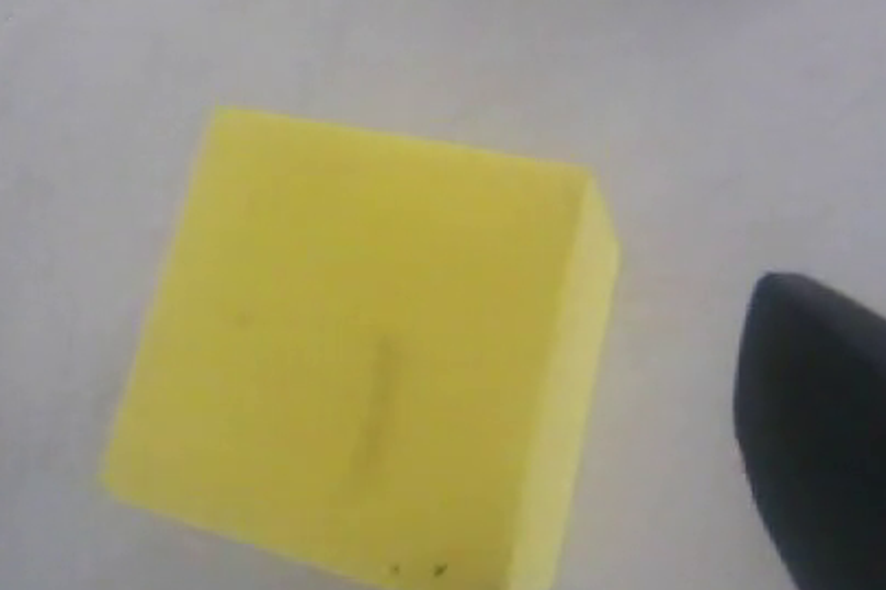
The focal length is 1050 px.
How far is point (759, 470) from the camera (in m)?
0.111
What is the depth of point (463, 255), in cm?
14.4
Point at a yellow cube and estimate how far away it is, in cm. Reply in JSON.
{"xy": [362, 380], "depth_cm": 14.3}
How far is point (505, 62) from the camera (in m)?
0.223
